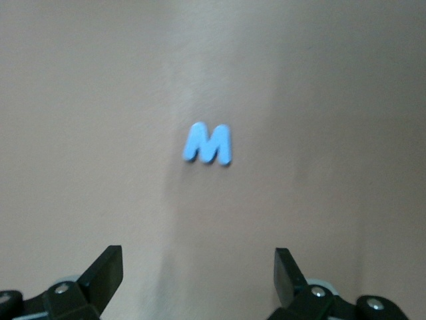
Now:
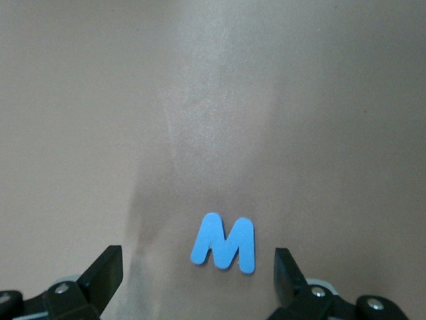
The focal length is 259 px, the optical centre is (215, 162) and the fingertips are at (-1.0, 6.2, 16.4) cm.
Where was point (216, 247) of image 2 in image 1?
[202, 146]
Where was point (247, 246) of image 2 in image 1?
[225, 144]
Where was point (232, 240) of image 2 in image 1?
[214, 141]
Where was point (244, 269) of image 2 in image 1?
[223, 161]
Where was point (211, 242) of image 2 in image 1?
[198, 143]
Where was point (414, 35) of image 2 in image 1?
out of view
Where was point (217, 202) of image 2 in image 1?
[203, 114]
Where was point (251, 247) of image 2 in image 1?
[228, 145]
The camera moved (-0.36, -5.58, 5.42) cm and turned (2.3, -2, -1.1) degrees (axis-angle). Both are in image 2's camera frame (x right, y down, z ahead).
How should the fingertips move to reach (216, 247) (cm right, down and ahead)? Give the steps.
Match in image 1: (202, 146)
Lens distortion: small
With the camera's turn undone = (202, 146) rotated by (-2.3, 2, 1.1) degrees = (211, 156)
Parallax in y = 156 - 247 = -91 px
Pixels from centre = 156 - 162 = -6 px
Depth = (focal length · move down - pixels from centre · move ahead) / parallax = (259 · (-5.58) - (-6) · 5.42) / (-91) = (-1445.22 - (-32.52)) / (-91) = -1412.7 / (-91) = 15.5 cm
Right of the camera = (x - centre x) · depth / focal length = (216 - 215) · 15.5 / 259 = 0.1 cm
Down from the camera = (y - centre y) · depth / focal length = (247 - 162) · 15.5 / 259 = 5.1 cm
Offset = (right, down, depth) - fingertips = (0.1, 5.1, 15.5) - (-1.0, 6.2, 16.4) = (1.1, -1.1, -0.9) cm
If I closed now, would that point be between the fingertips? maybe
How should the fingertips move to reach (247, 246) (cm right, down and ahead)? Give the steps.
Match in image 1: (225, 144)
Lens distortion: small
With the camera's turn undone = (225, 144) rotated by (-2.3, 2, 1.1) degrees = (234, 155)
Parallax in y = 155 - 246 = -91 px
Pixels from centre = 155 - 162 = -7 px
Depth = (focal length · move down - pixels from centre · move ahead) / parallax = (259 · (-5.58) - (-7) · 5.42) / (-91) = (-1445.22 - (-37.94)) / (-91) = -1407.28 / (-91) = 15.5 cm
Right of the camera = (x - centre x) · depth / focal length = (247 - 215) · 15.5 / 259 = 1.9 cm
Down from the camera = (y - centre y) · depth / focal length = (246 - 162) · 15.5 / 259 = 5.0 cm
Offset = (right, down, depth) - fingertips = (1.9, 5.0, 15.5) - (-1.0, 6.2, 16.4) = (2.9, -1.2, -0.9) cm
If I closed now, would that point be between the fingertips? maybe
